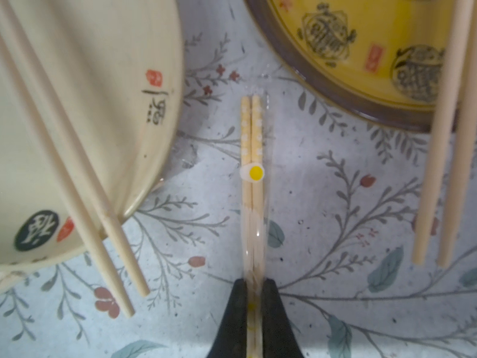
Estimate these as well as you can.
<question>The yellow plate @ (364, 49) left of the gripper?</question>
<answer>No.</answer>
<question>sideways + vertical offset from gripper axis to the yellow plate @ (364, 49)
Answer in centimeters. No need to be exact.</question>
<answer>Right: 4 cm, up: 9 cm.</answer>
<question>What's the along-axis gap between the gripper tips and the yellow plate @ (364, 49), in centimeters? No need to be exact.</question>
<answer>Approx. 3 cm.</answer>
